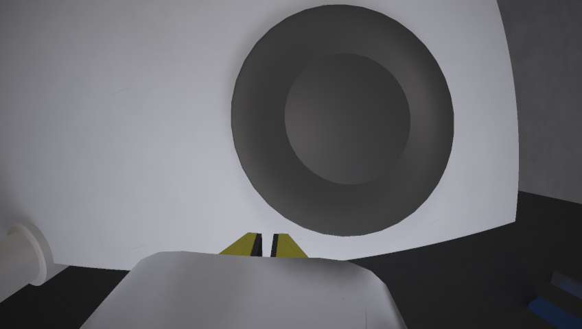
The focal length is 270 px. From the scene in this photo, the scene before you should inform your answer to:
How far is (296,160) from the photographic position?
0.264m

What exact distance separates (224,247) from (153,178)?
0.103 m

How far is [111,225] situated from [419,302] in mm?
1399

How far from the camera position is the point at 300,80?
10.23 inches

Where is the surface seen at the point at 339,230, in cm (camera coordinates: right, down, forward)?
(4.7, 6.5, 26.0)

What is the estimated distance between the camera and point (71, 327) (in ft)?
3.307

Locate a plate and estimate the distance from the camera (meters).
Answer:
[342, 120], 0.266 meters

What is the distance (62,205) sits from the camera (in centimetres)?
24.8

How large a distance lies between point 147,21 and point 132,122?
113 millimetres

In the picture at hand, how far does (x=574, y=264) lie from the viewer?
1.340 m

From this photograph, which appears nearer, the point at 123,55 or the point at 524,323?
the point at 123,55

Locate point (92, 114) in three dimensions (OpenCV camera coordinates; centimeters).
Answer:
(-22.0, -5.6, 24.5)

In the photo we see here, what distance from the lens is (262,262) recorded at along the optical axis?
6.1 centimetres

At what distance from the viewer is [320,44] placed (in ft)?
0.836

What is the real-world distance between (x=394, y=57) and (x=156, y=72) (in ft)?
0.820

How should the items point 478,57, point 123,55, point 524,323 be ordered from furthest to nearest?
1. point 524,323
2. point 478,57
3. point 123,55

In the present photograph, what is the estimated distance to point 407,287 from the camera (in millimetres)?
1148

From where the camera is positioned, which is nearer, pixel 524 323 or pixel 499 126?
pixel 499 126
